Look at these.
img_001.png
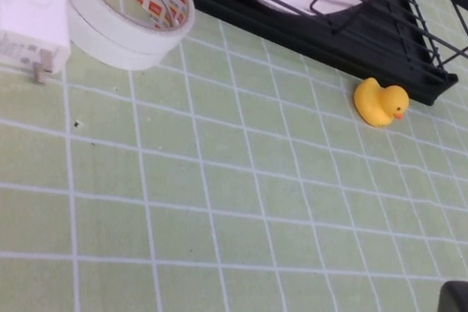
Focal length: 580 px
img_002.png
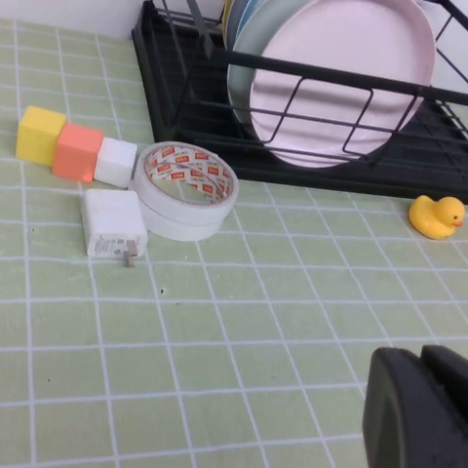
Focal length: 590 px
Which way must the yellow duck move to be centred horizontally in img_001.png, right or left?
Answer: left
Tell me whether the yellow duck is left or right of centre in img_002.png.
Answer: right
